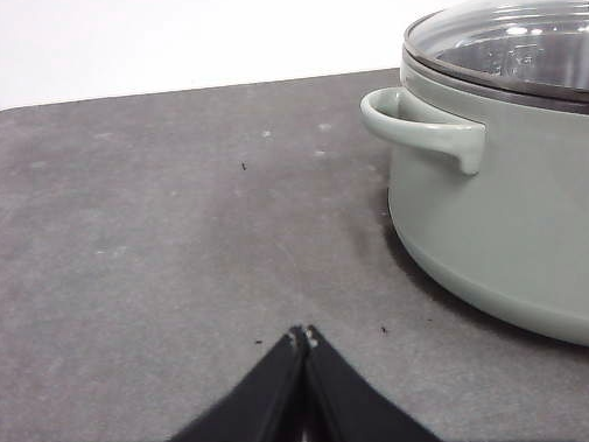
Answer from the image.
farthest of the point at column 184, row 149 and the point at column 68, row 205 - The point at column 184, row 149.
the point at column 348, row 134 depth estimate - 56.5 cm.
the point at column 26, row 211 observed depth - 47.3 cm.
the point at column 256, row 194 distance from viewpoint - 46.8 cm.
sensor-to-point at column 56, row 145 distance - 61.1 cm.
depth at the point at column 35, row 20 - 70.4 cm.
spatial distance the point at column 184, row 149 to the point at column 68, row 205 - 14.0 cm.
